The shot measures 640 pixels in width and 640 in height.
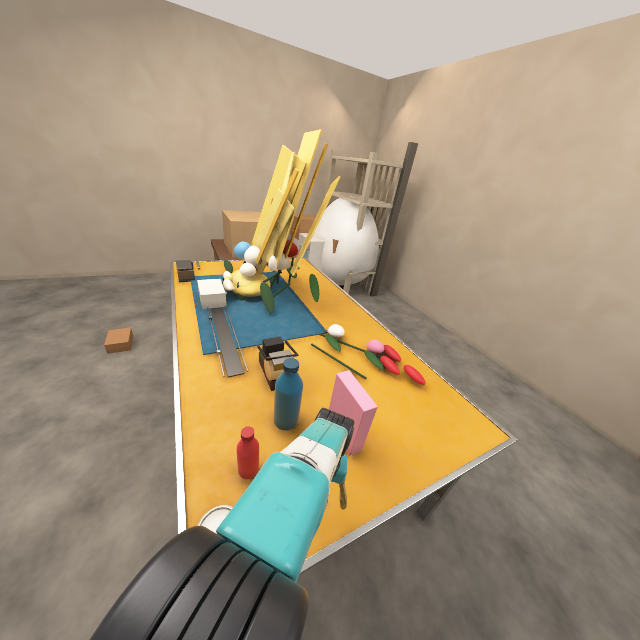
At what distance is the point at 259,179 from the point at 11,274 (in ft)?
9.797

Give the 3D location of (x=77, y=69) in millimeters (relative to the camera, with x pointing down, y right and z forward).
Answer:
(-2253, -2181, 2309)

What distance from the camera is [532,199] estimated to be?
2237 millimetres

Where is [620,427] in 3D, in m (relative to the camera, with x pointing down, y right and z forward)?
(0.814, 2.276, 1.944)

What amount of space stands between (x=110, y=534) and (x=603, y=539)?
252.1cm

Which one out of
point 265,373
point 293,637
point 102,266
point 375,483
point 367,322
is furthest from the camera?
point 102,266

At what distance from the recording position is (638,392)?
1.840m

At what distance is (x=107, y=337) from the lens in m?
2.126

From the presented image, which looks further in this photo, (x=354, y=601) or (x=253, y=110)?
(x=253, y=110)

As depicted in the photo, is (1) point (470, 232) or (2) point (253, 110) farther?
(2) point (253, 110)

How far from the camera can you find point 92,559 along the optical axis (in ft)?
3.564

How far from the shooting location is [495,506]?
4.847 ft

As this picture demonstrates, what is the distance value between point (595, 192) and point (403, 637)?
291.8 centimetres

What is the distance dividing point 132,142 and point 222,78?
1176mm

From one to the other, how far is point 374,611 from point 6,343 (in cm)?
307.2

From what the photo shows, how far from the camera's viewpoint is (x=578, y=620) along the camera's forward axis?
3.676ft

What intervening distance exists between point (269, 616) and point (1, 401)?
8.261 feet

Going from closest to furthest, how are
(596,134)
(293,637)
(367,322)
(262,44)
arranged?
(293,637) → (367,322) → (596,134) → (262,44)

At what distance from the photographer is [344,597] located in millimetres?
1087

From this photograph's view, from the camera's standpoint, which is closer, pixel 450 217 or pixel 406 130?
pixel 450 217

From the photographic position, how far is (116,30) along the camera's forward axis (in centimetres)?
229.2

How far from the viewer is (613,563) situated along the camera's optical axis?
51.81 inches

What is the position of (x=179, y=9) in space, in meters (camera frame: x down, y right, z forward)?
(-2.885, -1.306, 2.385)
